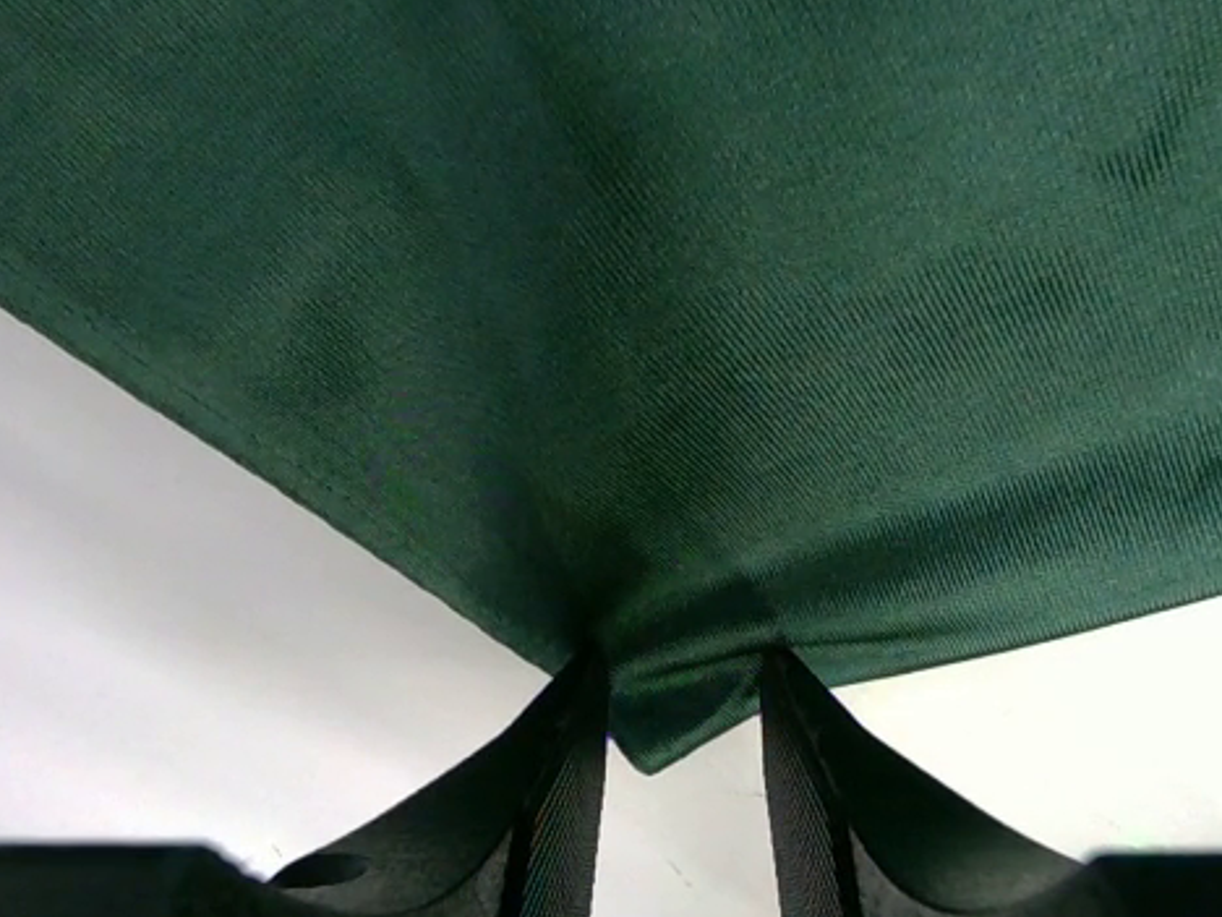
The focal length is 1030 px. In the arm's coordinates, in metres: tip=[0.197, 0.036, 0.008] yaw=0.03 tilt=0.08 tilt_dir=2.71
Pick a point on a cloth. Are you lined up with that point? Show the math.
Cloth: pixel (923, 288)
Going straight down, the gripper lands at: (679, 669)
Offset right in the image ≈ 0.025 m
Offset up in the image ≈ 0.064 m
Image right, in the arm's axes = (cos(yaw), sin(yaw)) = (cos(0.03), sin(0.03)) = (1.000, 0.030)
Image up, in the arm's axes = (-sin(yaw), cos(yaw)) = (-0.030, 1.000)
Move = offset right · image right + offset up · image up = 0.025 · (1.000, 0.030) + 0.064 · (-0.030, 1.000) = (0.023, 0.065) m
Goal = tip + move = (0.197, 0.036) + (0.023, 0.065) = (0.220, 0.101) m
Distance to move = √(0.023² + 0.065²) = 0.069 m
Lined up (within 0.02 m)? 0.069 ≥ 0.02, so no
